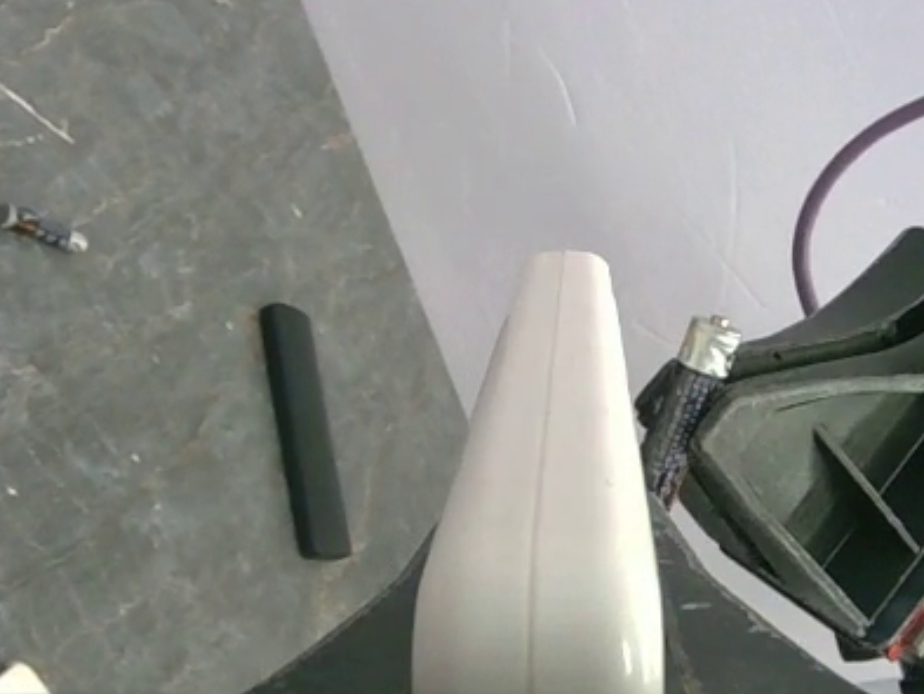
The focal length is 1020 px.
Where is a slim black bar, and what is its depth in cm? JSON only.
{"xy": [285, 323], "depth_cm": 59.4}
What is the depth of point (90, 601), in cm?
40.2
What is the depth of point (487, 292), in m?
0.844
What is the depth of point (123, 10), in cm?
55.7
